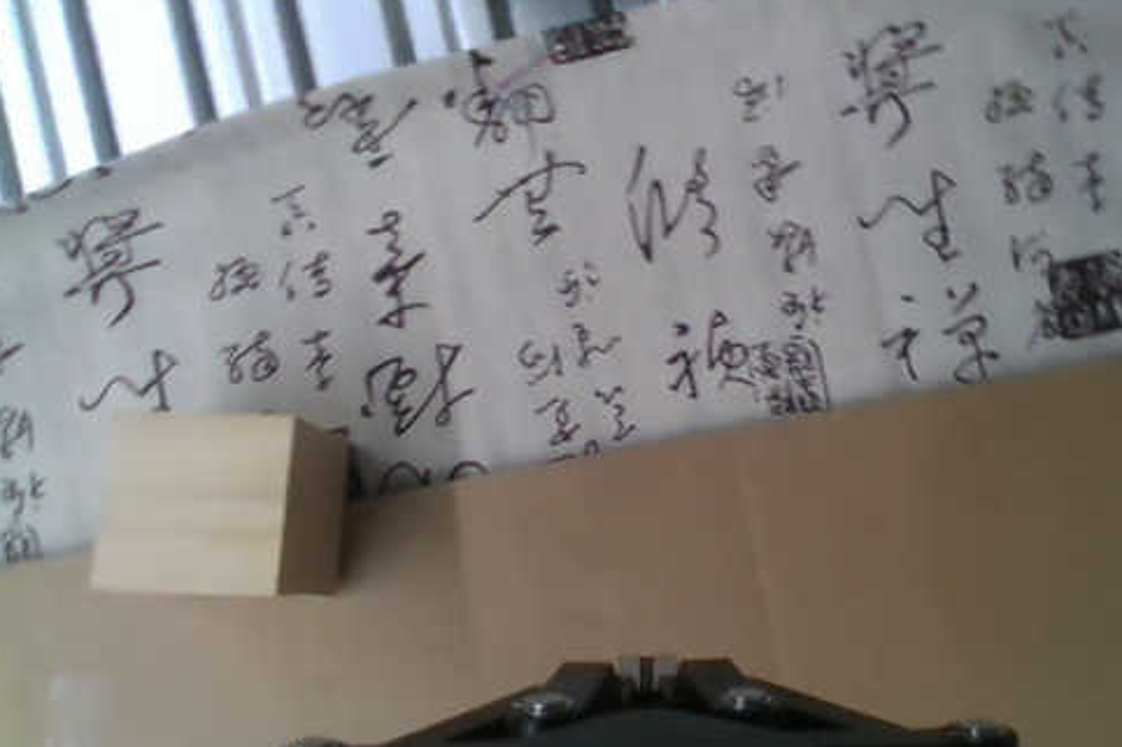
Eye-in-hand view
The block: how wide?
About 7.9 cm, judging by the image.
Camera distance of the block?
Roughly 34.0 cm from the viewpoint.
